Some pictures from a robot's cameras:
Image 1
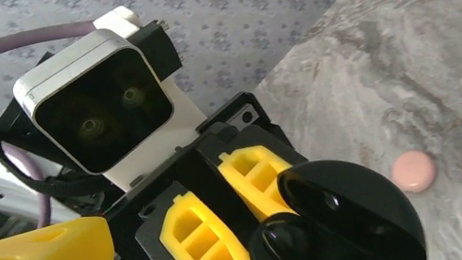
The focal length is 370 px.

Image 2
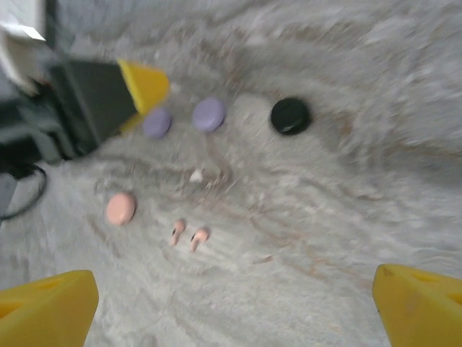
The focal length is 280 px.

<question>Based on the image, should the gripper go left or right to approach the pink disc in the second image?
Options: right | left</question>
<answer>left</answer>
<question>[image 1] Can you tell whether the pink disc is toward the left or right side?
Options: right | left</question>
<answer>right</answer>
